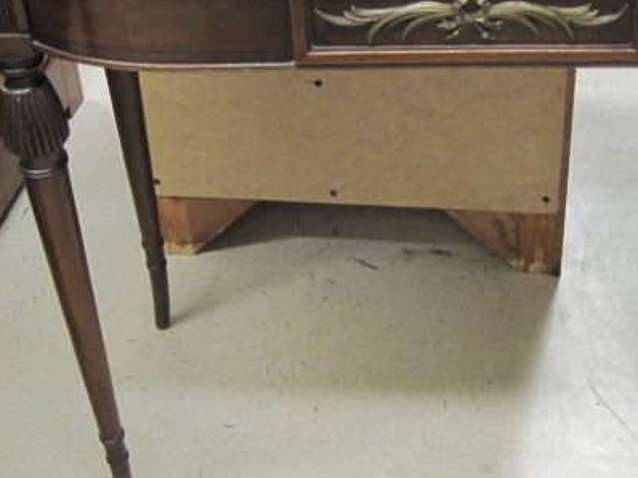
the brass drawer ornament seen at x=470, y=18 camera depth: 150.8 centimeters
